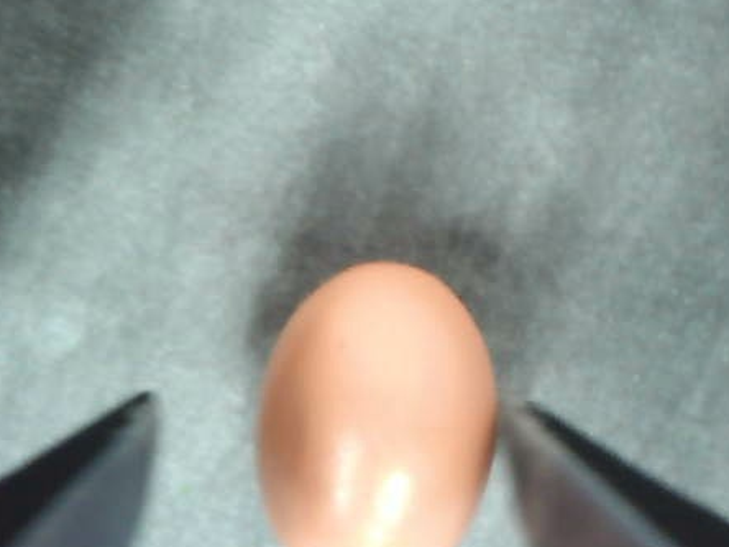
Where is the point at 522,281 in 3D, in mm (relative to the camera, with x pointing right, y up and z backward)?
(33, -2, -155)

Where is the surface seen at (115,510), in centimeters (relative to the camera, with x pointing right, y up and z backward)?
(-3.6, -3.5, -10.8)

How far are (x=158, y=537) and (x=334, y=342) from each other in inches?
2.73

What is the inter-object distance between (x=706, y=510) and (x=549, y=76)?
0.093 metres

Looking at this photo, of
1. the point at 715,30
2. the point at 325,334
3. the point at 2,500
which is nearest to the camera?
the point at 2,500

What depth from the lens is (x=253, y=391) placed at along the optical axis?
0.516ft

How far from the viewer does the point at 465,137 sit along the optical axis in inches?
6.12

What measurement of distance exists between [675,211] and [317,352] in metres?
0.081

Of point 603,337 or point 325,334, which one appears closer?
point 325,334

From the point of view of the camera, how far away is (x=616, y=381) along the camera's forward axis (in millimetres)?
153

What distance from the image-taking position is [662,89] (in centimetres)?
15.4

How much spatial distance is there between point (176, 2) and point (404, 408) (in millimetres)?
102

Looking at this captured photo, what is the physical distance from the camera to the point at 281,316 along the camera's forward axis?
15.7 cm

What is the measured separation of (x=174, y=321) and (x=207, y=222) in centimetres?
2.2

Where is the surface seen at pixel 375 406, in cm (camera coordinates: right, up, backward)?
(0.2, -2.1, -11.9)

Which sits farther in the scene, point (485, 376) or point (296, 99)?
point (296, 99)

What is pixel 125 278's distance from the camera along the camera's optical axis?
6.26 inches

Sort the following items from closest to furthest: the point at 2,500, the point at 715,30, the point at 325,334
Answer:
the point at 2,500
the point at 325,334
the point at 715,30

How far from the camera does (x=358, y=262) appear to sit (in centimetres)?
15.6

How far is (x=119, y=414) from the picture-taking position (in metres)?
0.116

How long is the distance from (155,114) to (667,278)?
0.113 meters

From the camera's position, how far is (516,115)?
155 mm
